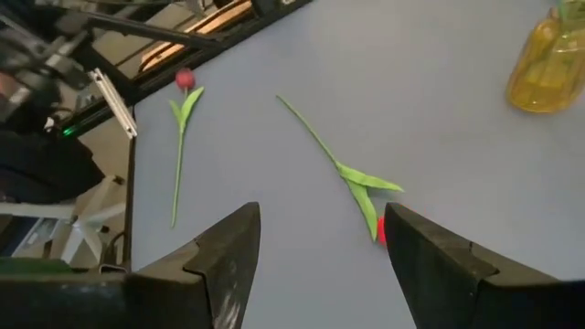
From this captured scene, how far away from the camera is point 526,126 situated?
0.330 metres

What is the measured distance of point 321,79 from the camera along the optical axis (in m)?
0.490

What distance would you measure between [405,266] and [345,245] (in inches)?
10.44

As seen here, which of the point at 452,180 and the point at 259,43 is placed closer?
the point at 452,180

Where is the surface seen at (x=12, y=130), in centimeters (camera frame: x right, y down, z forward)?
(-64.3, -8.1, 66.1)

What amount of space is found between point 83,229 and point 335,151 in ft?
5.682

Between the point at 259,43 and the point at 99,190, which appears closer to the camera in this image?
the point at 259,43

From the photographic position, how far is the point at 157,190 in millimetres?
514

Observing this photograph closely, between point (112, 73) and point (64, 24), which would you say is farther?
point (112, 73)

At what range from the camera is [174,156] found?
540 mm

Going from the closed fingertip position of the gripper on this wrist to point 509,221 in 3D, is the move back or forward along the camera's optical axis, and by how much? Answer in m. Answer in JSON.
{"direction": "forward", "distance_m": 0.184}

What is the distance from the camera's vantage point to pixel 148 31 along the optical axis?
57.0 centimetres

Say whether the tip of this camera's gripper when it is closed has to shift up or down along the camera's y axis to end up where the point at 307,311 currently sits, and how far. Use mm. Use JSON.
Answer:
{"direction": "down", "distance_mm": 142}

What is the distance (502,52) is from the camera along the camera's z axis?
0.386 m

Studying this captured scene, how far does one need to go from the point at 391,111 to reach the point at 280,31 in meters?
0.324

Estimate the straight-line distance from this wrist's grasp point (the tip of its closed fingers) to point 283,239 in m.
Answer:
0.280

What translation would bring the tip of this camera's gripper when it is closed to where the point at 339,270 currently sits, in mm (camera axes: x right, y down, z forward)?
(38, 99, 224)

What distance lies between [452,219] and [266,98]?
34.8 centimetres

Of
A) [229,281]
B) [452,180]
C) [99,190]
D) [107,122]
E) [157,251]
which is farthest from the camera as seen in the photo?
[99,190]

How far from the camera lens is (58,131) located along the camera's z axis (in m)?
0.714

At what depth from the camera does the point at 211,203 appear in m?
0.453

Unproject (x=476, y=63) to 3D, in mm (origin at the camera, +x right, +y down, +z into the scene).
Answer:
(242, -137, 393)

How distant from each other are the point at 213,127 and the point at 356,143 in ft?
0.884

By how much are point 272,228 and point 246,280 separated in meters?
0.310

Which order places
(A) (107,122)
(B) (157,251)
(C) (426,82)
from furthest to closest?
(A) (107,122) → (B) (157,251) → (C) (426,82)

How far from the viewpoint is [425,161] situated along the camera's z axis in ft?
1.167

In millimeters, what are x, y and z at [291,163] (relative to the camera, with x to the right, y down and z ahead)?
(-8, -4, 432)
